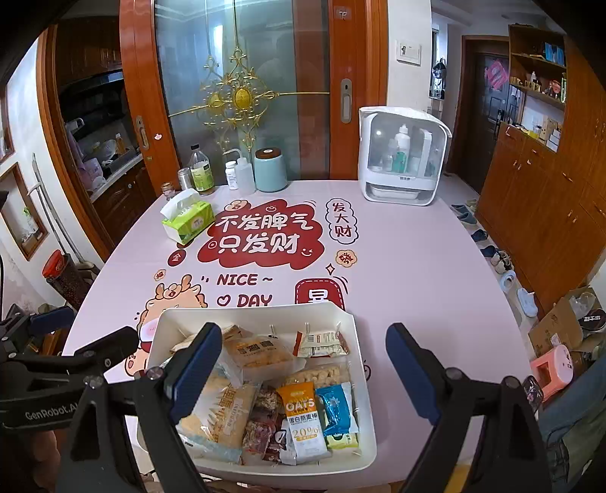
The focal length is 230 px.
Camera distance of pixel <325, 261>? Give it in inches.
20.8 inches
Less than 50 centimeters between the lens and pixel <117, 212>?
No
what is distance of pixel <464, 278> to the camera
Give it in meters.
0.467 meters
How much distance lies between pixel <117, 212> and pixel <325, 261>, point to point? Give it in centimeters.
159.9 centimeters
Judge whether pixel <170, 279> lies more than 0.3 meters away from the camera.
Yes
